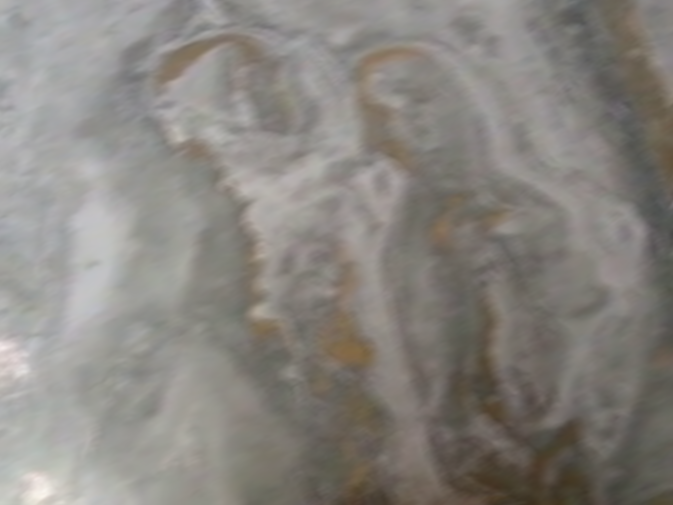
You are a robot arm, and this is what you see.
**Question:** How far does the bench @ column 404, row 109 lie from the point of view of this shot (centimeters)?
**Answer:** 10.5

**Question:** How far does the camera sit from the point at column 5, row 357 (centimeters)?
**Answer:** 10.9

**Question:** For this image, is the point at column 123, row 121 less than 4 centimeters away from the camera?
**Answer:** No.

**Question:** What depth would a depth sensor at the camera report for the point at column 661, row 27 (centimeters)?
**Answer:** 10.0

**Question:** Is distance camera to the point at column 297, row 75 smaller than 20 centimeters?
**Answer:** Yes.

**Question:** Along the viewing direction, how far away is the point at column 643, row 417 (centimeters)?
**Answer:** 9.2

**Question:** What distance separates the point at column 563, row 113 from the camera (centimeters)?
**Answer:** 10.0

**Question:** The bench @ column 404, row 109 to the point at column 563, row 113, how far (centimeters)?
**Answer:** 2.1

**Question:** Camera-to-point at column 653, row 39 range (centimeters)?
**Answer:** 10.0

